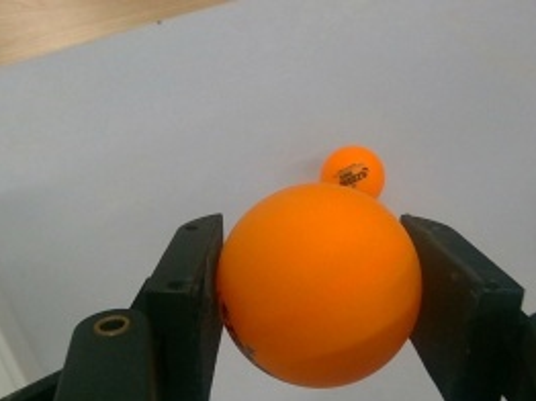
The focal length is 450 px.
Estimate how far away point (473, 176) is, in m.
0.33
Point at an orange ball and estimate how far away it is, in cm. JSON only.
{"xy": [350, 168], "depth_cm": 26.2}
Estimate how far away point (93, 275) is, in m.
0.24
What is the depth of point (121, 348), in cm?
6.7
